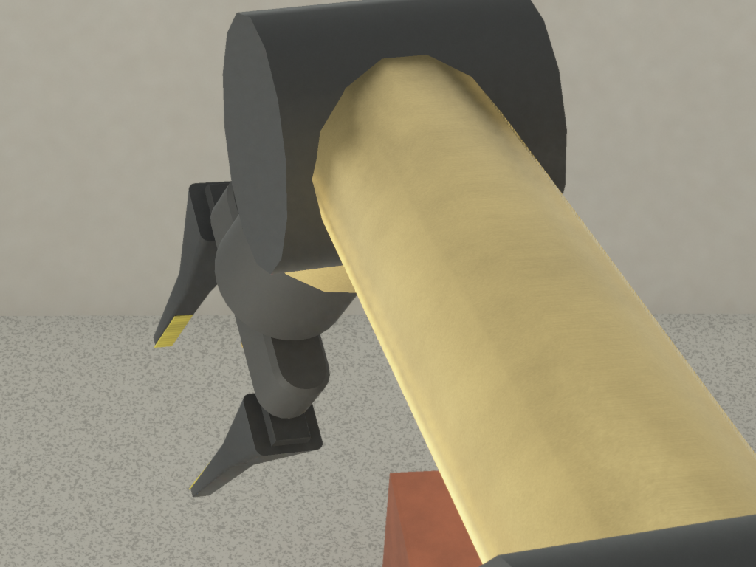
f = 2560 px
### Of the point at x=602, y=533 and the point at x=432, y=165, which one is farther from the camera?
The point at x=432, y=165.

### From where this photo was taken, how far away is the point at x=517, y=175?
86.7cm.

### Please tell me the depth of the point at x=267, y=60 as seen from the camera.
98.5cm.

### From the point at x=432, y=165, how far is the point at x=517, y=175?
3.2cm.

